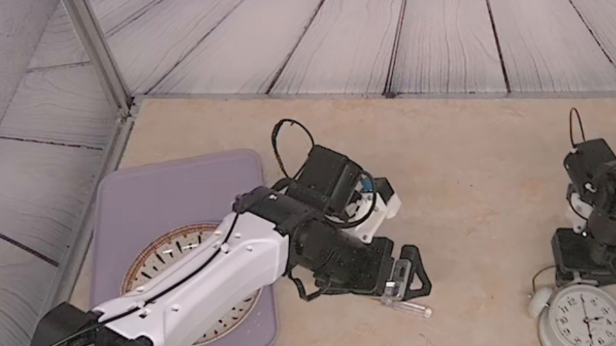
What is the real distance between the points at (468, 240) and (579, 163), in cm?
26.0
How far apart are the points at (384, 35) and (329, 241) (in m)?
0.544
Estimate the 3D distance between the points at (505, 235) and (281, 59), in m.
0.516
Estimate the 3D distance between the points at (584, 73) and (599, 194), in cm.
52.8
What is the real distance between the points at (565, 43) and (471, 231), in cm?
39.6
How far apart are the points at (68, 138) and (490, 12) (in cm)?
73.7
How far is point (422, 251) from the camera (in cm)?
101.8
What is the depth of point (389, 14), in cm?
113.3
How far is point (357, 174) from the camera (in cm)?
73.1
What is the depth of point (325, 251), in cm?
71.4
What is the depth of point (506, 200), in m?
1.081
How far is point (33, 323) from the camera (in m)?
0.990
